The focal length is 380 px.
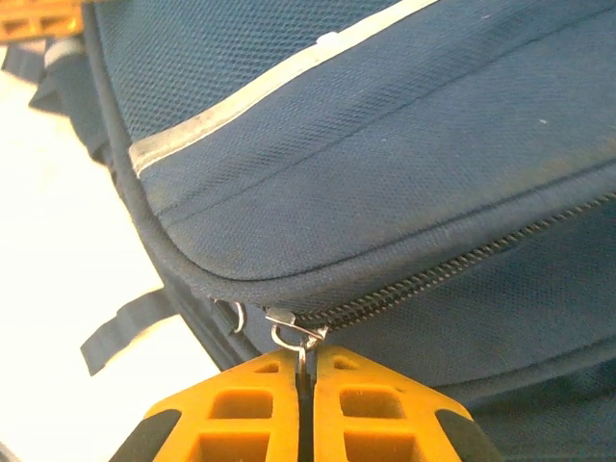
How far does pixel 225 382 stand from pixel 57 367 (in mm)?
300

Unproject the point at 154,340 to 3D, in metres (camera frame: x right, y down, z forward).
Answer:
(-0.104, 0.077, 0.261)

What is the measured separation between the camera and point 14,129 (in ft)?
1.12

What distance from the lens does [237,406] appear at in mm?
72

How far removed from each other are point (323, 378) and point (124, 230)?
25.0 cm

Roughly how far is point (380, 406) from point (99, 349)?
0.27 meters

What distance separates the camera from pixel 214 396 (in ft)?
0.22

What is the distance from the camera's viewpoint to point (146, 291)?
266mm

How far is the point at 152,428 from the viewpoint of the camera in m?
0.06

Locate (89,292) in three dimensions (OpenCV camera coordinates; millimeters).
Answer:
(-166, 49, 289)

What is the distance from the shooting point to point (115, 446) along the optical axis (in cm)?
26.7

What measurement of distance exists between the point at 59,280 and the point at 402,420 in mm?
325

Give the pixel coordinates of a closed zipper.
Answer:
[452,265]

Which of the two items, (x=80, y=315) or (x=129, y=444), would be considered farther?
(x=80, y=315)

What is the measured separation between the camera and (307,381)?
7.6 cm

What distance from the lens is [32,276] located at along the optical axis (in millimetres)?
318

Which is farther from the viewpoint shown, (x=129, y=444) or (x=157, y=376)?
(x=157, y=376)

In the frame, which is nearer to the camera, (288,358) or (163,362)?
(288,358)
